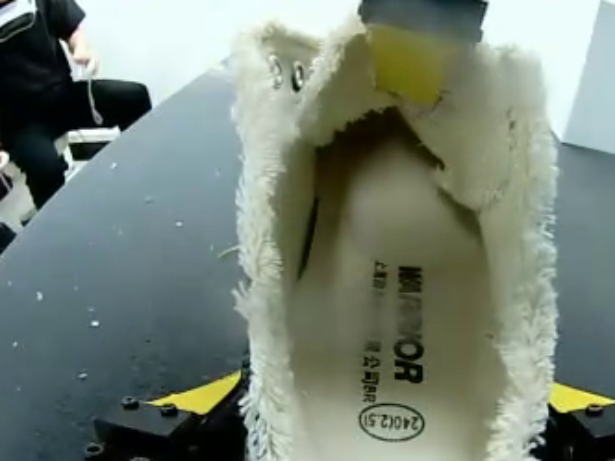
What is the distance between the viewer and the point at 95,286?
0.164m

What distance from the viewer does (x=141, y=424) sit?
0.236 ft

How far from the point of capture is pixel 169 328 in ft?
0.478

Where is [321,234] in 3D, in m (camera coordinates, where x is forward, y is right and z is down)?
(0.129, 0.005, 0.001)

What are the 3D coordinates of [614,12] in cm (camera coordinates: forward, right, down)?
(20.6, 23.4, -18.6)

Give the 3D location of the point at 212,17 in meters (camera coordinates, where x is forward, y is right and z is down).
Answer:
(1.216, -0.369, -0.743)

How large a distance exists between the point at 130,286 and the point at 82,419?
2.60 inches

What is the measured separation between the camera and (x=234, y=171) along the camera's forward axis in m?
0.239

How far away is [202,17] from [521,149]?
1424 millimetres

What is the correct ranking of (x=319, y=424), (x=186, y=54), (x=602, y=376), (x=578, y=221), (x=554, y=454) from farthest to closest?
1. (x=186, y=54)
2. (x=578, y=221)
3. (x=602, y=376)
4. (x=319, y=424)
5. (x=554, y=454)

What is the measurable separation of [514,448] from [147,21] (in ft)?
5.267

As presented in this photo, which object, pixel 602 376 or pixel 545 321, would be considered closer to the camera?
pixel 545 321

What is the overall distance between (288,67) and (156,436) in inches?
3.96

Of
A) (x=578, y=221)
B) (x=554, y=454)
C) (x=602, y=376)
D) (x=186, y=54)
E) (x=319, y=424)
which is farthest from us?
(x=186, y=54)

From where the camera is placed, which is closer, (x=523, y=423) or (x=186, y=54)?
(x=523, y=423)

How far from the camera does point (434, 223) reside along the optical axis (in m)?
0.119

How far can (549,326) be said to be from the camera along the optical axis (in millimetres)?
74

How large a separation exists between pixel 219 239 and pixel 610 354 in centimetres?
18.5

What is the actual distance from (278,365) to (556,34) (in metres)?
0.399

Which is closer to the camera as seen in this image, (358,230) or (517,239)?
(517,239)

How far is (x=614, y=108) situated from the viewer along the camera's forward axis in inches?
10.10

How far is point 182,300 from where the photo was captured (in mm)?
157

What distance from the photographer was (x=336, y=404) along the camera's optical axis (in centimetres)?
9.4
